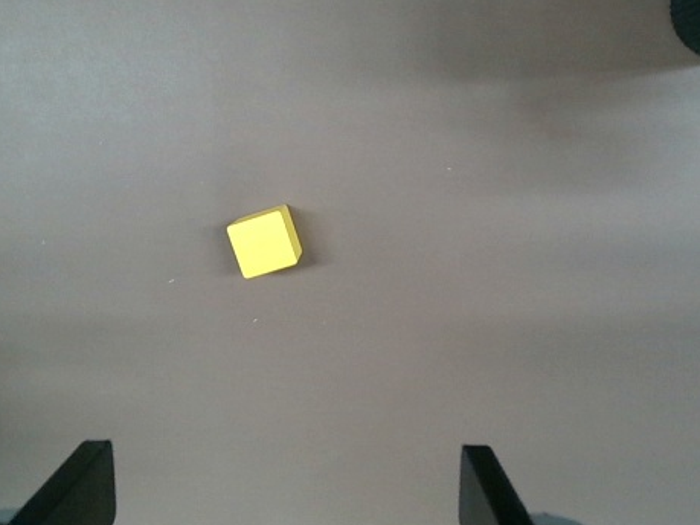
In this image, the spot at x=615, y=516 is behind the spot at x=476, y=63 by roughly 0.09 metres.
The photo places the spot at x=105, y=498 at a depth of 0.15 metres.
The distance from the spot at x=476, y=63 to the spot at x=40, y=127 is 0.41 metres.
From the look of it, the spot at x=313, y=498 is 0.61 metres from the camera.
The camera is separated from the spot at x=546, y=299 by 0.56 metres.
From the viewpoint of this photo, the spot at x=40, y=127 is 0.54 metres away.
The distance between the lens and the spot at x=145, y=290 is 0.57 metres.
